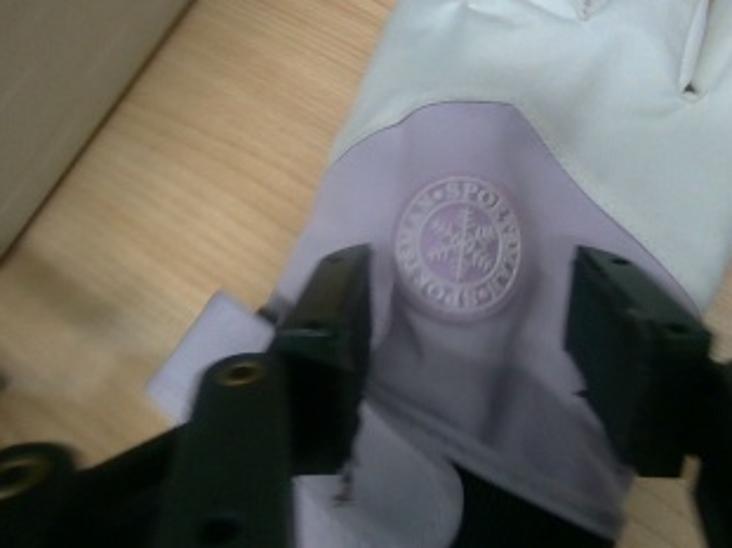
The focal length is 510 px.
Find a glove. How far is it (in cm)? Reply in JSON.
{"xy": [568, 118], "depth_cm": 11.2}
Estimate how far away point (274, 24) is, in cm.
22.2
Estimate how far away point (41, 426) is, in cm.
18.2
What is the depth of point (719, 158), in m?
0.111
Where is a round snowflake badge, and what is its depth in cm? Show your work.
Location: (457, 238)
Opposite edges: (457, 177), (457, 318)
Apparent size = 318 - 177 = 141 px
Actual size ≈ 2.6 cm
Depth = focal length * actual size / apparent size = 510 * 2.6 / 141 = 9.4 cm
